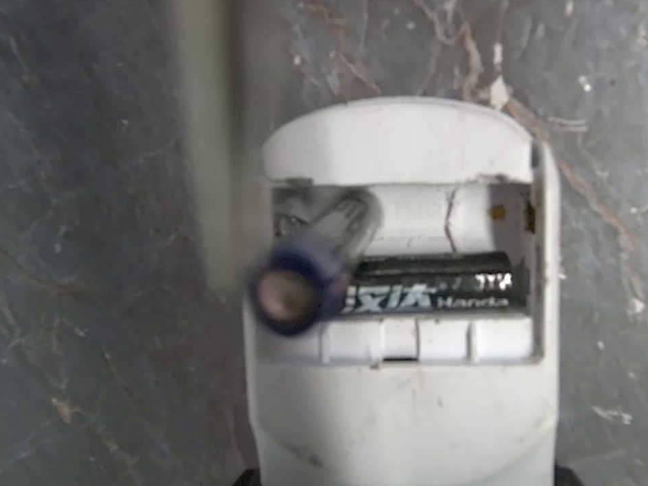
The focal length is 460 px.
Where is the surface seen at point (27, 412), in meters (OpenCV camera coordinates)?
(-0.073, 0.041, 0.134)

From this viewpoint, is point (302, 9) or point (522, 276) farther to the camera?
point (302, 9)

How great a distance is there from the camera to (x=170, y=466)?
122 millimetres

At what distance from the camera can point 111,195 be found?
0.117 metres

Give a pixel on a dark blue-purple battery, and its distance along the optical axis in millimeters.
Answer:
[295,294], 80 millimeters

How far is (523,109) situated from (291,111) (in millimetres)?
48

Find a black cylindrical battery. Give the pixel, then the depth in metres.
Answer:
(446, 294), 0.076 metres

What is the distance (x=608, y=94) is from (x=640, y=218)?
0.91 inches

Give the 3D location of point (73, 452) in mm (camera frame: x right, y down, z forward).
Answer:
(-62, 50, 131)

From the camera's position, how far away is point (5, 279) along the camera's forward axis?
13.0cm

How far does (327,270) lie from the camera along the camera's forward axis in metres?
0.079

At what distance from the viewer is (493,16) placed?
0.083m

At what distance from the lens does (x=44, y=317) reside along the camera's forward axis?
0.419ft

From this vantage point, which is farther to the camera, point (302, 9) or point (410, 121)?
point (302, 9)

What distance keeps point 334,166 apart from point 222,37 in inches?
1.74

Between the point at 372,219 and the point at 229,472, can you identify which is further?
the point at 229,472

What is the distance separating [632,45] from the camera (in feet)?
0.247

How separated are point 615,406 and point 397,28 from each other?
0.275 feet

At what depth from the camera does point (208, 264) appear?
0.111m

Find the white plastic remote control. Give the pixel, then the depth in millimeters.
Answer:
(404,445), 78 millimeters
